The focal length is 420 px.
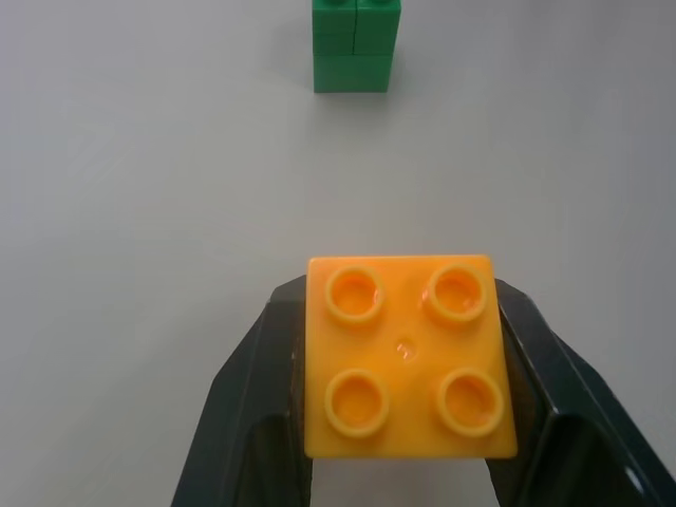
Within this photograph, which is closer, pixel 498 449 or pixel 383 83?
pixel 498 449

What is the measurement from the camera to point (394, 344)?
7.0 centimetres

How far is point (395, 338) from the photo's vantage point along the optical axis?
7.0cm

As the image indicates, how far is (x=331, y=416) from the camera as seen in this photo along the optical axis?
64 millimetres

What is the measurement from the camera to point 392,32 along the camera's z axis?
5.26 inches

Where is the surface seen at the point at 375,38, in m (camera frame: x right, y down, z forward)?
(0.012, -0.071, 0.136)

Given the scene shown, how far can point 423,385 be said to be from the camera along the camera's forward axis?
0.067 meters

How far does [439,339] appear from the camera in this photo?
0.228 ft

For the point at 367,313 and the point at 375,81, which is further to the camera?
the point at 375,81

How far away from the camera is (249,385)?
0.061 metres

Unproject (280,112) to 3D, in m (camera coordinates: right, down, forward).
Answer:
(-0.022, -0.054, 0.157)

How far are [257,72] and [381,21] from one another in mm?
57

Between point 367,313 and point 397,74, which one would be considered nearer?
point 367,313

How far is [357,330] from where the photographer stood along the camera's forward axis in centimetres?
7.1

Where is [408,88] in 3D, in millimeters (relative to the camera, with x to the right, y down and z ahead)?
(27, -64, 159)

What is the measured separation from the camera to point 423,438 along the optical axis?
6.4 cm

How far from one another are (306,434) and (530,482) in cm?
3.6

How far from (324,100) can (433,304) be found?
0.114 m

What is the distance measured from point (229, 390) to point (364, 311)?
0.026 metres

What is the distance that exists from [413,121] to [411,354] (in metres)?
0.108
